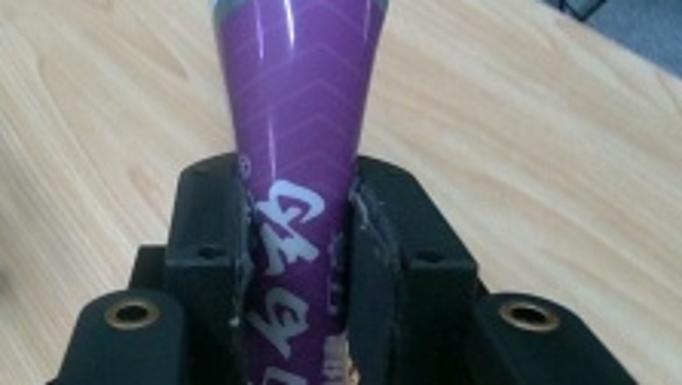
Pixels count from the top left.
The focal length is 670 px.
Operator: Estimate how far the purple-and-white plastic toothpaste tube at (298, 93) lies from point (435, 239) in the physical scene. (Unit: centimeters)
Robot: 2.5 centimeters
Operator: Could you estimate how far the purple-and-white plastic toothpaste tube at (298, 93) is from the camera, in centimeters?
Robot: 8.6 centimeters
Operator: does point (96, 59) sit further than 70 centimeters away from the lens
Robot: no
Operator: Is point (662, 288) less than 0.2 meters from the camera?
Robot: no
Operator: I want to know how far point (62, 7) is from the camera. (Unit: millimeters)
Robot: 344 millimeters
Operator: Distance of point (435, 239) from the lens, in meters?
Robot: 0.082 meters
